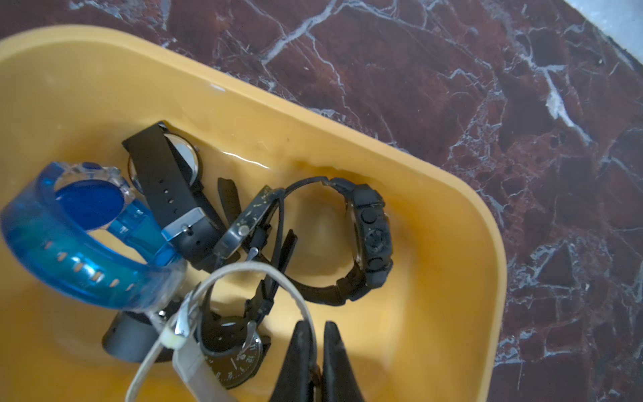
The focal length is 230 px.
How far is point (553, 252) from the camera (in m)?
0.21
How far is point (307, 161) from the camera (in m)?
0.14
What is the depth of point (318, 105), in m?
0.17
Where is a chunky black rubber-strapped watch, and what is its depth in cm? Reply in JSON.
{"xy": [163, 176], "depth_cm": 12.1}
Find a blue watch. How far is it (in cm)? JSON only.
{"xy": [79, 198], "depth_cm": 11.3}
